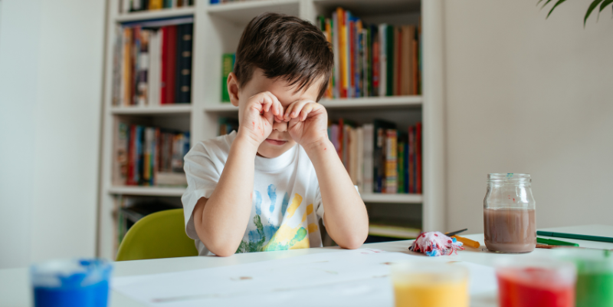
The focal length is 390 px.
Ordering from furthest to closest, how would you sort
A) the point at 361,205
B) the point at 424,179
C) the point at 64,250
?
the point at 64,250 → the point at 424,179 → the point at 361,205

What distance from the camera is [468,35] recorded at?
1546 millimetres

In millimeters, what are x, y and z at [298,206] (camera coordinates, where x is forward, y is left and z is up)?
(972, 20, -129)

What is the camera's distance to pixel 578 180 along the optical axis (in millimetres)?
1330

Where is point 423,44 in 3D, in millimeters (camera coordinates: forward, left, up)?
(1463, -433, 405)

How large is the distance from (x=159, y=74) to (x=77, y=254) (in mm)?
902

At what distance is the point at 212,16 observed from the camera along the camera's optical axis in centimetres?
180

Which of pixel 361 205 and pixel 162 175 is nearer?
pixel 361 205

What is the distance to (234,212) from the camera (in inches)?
29.2

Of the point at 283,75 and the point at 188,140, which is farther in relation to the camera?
the point at 188,140

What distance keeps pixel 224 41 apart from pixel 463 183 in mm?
1242

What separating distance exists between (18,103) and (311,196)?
1.27 m

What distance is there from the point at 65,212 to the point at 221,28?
3.54 ft

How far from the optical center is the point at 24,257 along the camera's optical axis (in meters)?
1.57

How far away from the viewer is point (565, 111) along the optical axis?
1345 millimetres

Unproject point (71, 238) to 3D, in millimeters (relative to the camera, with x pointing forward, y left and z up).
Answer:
(1778, 1058, -381)

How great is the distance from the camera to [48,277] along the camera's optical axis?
0.31m

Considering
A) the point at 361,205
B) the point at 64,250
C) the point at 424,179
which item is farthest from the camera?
the point at 64,250

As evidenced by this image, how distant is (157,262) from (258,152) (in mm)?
445

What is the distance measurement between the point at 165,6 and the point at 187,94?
46 cm

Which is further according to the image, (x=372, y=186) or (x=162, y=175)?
(x=162, y=175)

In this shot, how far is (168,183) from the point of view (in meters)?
1.84

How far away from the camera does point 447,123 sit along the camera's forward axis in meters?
1.59
